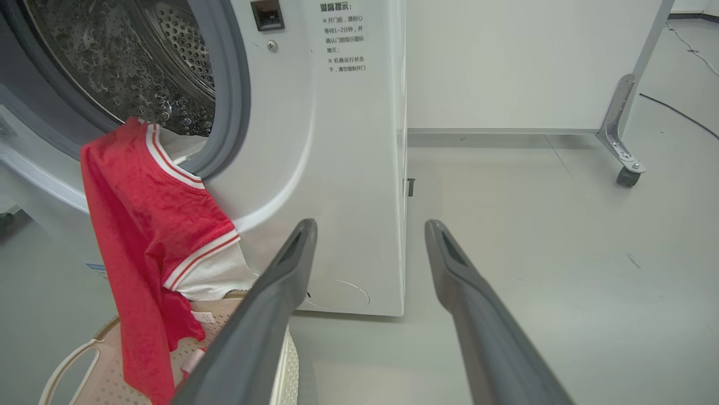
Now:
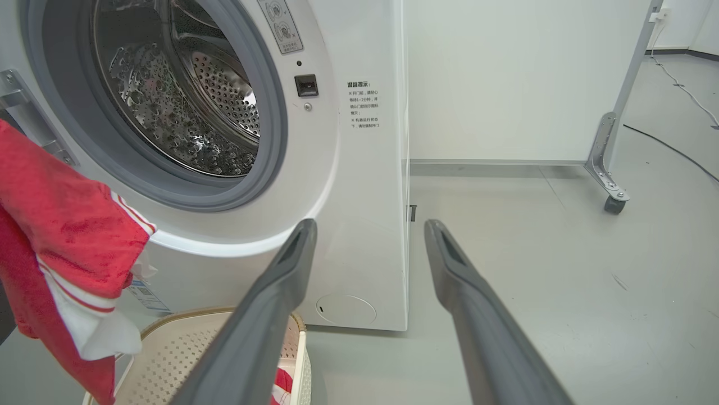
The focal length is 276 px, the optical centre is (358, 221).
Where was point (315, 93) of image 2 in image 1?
[280, 26]
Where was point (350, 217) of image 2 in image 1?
[334, 192]
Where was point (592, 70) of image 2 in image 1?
[612, 25]
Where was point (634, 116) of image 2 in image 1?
[647, 84]
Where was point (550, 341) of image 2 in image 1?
[558, 326]
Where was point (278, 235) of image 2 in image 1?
[254, 214]
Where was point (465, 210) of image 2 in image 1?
[467, 184]
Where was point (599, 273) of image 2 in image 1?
[611, 252]
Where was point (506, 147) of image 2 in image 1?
[513, 114]
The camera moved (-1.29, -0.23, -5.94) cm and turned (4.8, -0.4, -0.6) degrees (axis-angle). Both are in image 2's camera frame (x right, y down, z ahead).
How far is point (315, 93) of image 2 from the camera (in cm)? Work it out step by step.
Match in image 1: (280, 26)
Lens distortion: small
Corrected for the turn = (280, 26) rotated by (-4.8, 0.4, 0.6) degrees = (288, 58)
Shift in y = 58 - 93 = -35 px
Pixels from centre = 58 - 221 = -163 px
Depth = (focal length · move down - pixels from centre · move ahead) / shift = (276 · (-0.23) - (-163) · (-5.94)) / (-35) = (-63.48 - 968.22) / (-35) = -1031.7 / (-35) = 29.5 cm
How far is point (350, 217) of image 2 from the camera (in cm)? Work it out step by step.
Match in image 1: (334, 192)
Lens distortion: small
Corrected for the turn = (334, 192) rotated by (-4.8, 0.4, 0.6) degrees = (336, 215)
Shift in x = 336 - 350 = -14 px
Pixels from centre = 336 - 358 = -22 px
Depth = (focal length · move right - pixels from centre · move ahead) / shift = (276 · (-1.29) - (-22) · (-5.94)) / (-14) = (-356.04 - 130.68) / (-14) = -486.72 / (-14) = 34.8 cm
